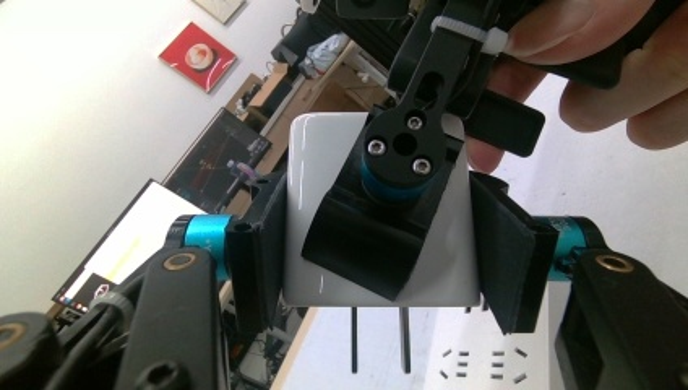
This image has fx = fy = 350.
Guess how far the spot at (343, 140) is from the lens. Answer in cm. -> I'd estimate 8.8 centimetres.
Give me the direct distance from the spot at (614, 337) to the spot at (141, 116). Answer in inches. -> About 133.0 inches.
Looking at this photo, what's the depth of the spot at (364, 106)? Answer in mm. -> It's 2779 millimetres away.
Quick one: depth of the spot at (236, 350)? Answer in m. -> Looks like 2.547 metres.
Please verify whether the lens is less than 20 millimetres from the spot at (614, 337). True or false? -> false
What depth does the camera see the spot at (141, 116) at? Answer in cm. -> 288.8 centimetres.
